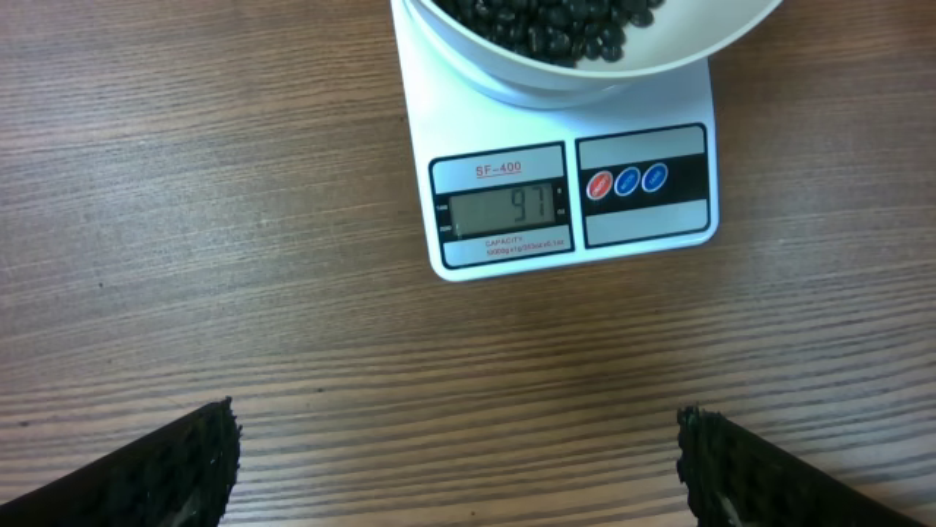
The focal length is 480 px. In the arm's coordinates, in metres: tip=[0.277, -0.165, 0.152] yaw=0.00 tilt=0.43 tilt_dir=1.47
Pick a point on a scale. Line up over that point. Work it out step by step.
Scale: at (574, 185)
Spot straight below the gripper: (453, 318)
Error right in the image ~ 0.060 m
Error up in the image ~ 0.070 m
Image right, in the arm's axes = (cos(yaw), sin(yaw)) = (cos(0.00), sin(0.00)) = (1.000, 0.000)
Image up, in the arm's axes = (-sin(yaw), cos(yaw)) = (0.000, 1.000)
Move = error right * image right + error up * image up = 0.060 * (1.000, 0.000) + 0.070 * (0.000, 1.000) = (0.060, 0.070) m
Goal = tip + move = (0.277, -0.165) + (0.060, 0.070) = (0.337, -0.095) m
Length of the move = sqrt(0.060**2 + 0.070**2) = 0.092 m
Lined up before the move (within 0.02 m)? 0.092 >= 0.02, so no
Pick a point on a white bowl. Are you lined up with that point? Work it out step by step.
White bowl: at (696, 27)
Spot straight below the gripper: (453, 318)
Error right in the image ~ 0.095 m
Error up in the image ~ 0.127 m
Image right, in the arm's axes = (cos(yaw), sin(yaw)) = (cos(0.00), sin(0.00)) = (1.000, 0.000)
Image up, in the arm's axes = (-sin(yaw), cos(yaw)) = (0.000, 1.000)
Move = error right * image right + error up * image up = 0.095 * (1.000, 0.000) + 0.127 * (0.000, 1.000) = (0.095, 0.127) m
Goal = tip + move = (0.277, -0.165) + (0.095, 0.127) = (0.372, -0.038) m
Length of the move = sqrt(0.095**2 + 0.127**2) = 0.159 m
Lined up (within 0.02 m)? 0.159 >= 0.02, so no
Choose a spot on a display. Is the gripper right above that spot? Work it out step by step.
Display: at (505, 210)
Spot straight below the gripper: (453, 318)
Error right in the image ~ 0.025 m
Error up in the image ~ 0.057 m
Image right, in the arm's axes = (cos(yaw), sin(yaw)) = (cos(0.00), sin(0.00)) = (1.000, 0.000)
Image up, in the arm's axes = (-sin(yaw), cos(yaw)) = (0.000, 1.000)
Move = error right * image right + error up * image up = 0.025 * (1.000, 0.000) + 0.057 * (0.000, 1.000) = (0.025, 0.057) m
Goal = tip + move = (0.277, -0.165) + (0.025, 0.057) = (0.302, -0.108) m
Length of the move = sqrt(0.025**2 + 0.057**2) = 0.062 m
Lined up (within 0.02 m)? 0.062 >= 0.02, so no
